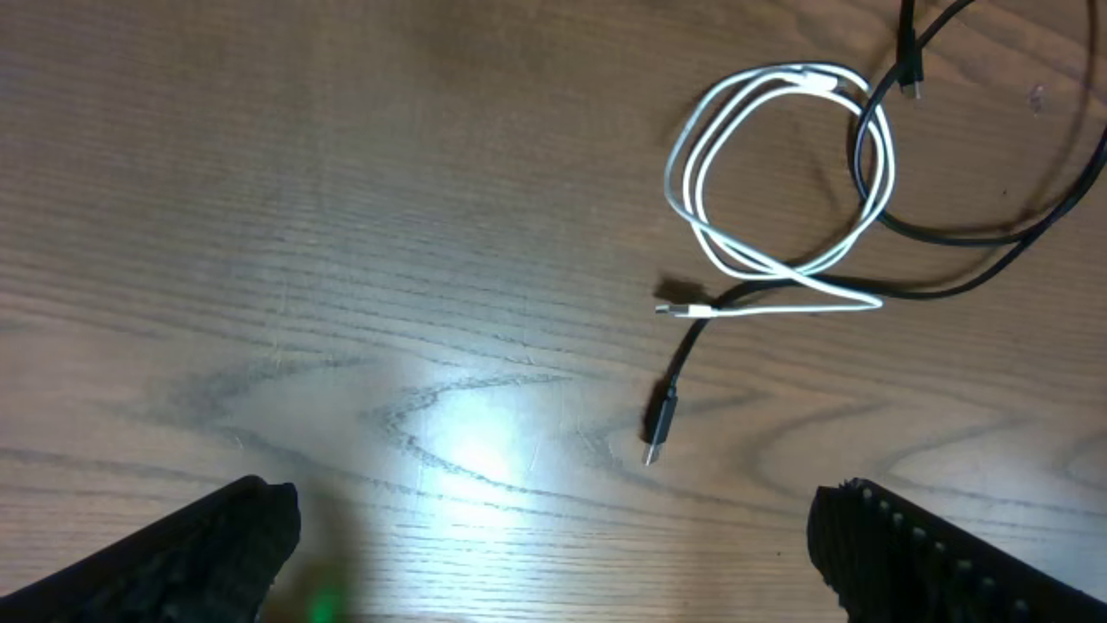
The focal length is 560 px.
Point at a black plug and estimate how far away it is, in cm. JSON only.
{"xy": [663, 400], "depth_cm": 30.9}
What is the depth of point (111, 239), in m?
0.241
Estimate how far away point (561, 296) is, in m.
0.283
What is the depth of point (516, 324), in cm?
28.4
